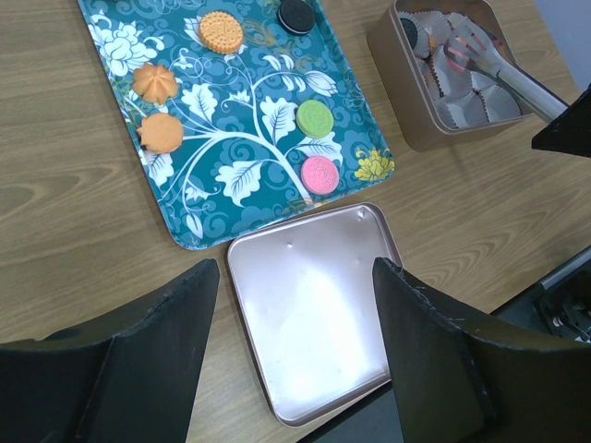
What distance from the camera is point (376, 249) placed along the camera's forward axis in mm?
410

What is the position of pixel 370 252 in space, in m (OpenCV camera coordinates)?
(0.081, 0.032, 0.406)

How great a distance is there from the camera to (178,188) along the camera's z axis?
342 millimetres

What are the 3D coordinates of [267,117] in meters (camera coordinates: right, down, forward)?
(-0.034, -0.116, 0.393)

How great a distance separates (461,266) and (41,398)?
46.5cm

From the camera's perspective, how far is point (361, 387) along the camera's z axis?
1.202 ft

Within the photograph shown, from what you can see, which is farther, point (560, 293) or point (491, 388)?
point (560, 293)

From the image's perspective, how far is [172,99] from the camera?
36.0 centimetres

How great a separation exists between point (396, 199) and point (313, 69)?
0.186m

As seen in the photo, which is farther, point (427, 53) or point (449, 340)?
point (427, 53)

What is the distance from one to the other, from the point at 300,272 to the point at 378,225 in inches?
4.43

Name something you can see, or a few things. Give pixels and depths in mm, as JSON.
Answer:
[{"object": "tin", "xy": [398, 86], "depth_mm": 451}]

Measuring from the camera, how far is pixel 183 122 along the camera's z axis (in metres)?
0.359

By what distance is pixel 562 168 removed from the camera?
0.572m

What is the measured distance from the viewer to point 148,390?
8.2 cm

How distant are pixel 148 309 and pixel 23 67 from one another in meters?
0.349

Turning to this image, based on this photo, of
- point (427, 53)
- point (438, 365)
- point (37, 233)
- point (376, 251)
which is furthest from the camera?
point (427, 53)

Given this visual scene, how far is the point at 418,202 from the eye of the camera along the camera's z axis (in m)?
0.449
